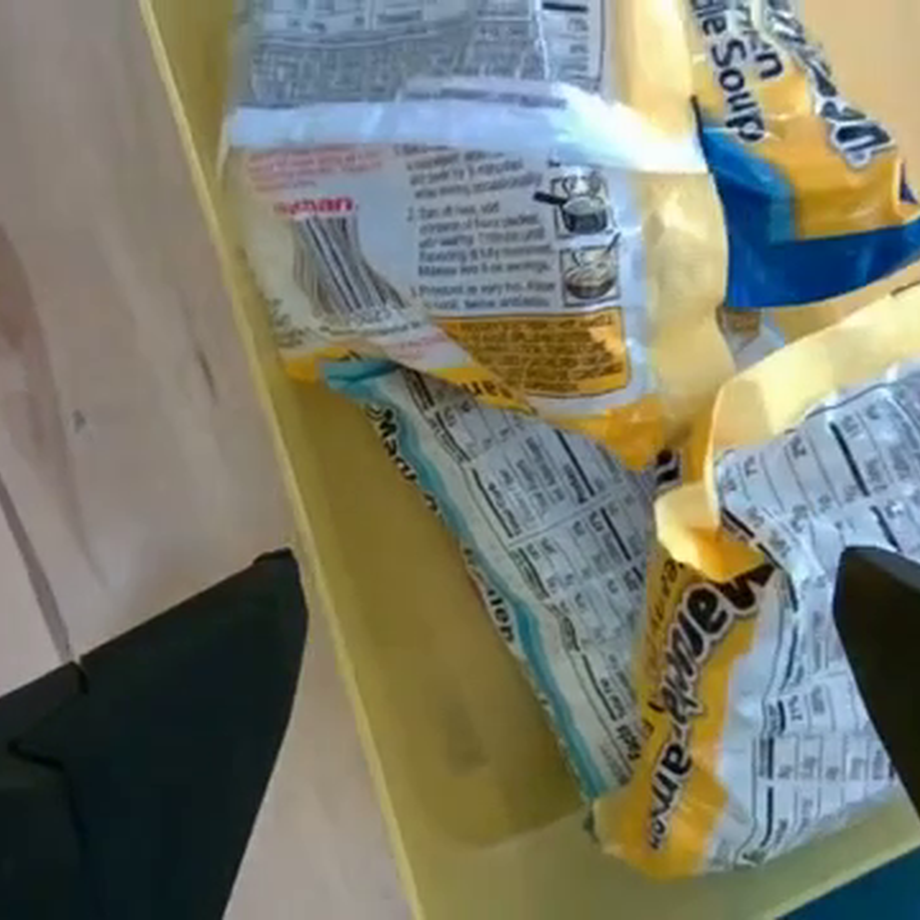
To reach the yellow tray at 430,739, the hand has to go left.
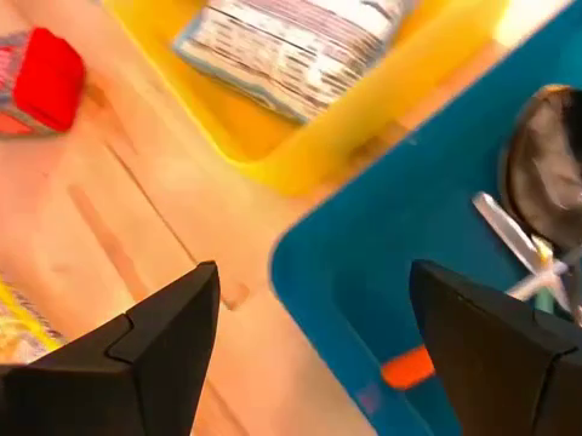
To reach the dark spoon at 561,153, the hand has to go right.
